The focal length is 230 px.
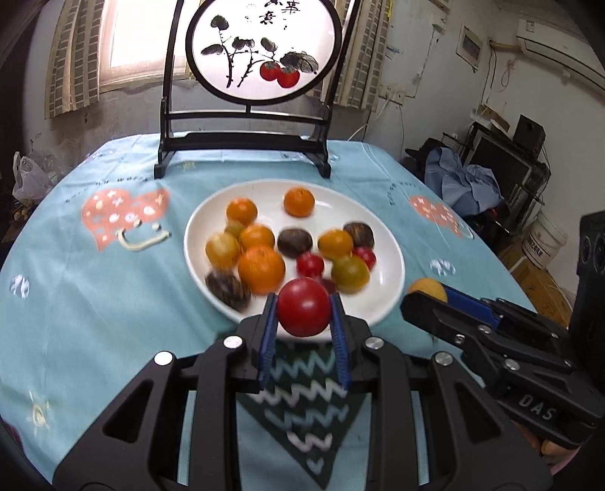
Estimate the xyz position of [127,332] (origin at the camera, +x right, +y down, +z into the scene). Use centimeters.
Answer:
(-16.2, 8.7, 15.7)

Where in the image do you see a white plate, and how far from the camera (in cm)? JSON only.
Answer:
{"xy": [390, 242], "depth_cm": 29.6}

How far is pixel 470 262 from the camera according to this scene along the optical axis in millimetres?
341

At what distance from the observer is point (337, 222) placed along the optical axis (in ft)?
1.129

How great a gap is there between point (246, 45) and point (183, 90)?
692 millimetres

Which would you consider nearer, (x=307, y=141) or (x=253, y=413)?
(x=253, y=413)

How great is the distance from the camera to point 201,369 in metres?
0.062

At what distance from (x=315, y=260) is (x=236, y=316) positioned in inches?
3.99

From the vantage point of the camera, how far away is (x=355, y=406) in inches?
6.25

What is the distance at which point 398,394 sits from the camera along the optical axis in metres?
0.053

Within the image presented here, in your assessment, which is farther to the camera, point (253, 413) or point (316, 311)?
point (253, 413)

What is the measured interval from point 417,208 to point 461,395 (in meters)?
0.450

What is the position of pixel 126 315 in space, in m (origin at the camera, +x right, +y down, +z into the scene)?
(-0.170, 0.074, 0.169)

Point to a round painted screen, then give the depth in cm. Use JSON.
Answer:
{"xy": [261, 49], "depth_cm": 32.9}

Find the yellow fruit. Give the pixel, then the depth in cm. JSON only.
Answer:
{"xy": [427, 289], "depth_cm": 11.6}

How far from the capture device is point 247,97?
393 millimetres

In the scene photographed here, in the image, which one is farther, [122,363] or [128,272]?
[128,272]

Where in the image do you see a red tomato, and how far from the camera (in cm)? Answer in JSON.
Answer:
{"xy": [304, 312], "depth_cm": 10.4}

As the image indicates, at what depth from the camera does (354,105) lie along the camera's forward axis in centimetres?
90.3

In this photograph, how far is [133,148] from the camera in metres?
0.440

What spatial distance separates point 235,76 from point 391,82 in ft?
3.387

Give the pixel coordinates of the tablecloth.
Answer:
(95,302)
